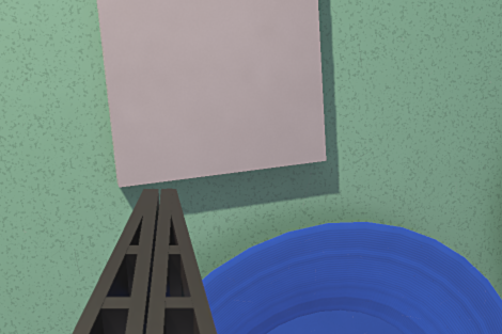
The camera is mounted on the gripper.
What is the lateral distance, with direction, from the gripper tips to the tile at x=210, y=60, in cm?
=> 1.7 centimetres right
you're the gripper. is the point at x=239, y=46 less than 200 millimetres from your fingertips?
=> yes
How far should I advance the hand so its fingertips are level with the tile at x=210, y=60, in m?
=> approximately 0.091 metres
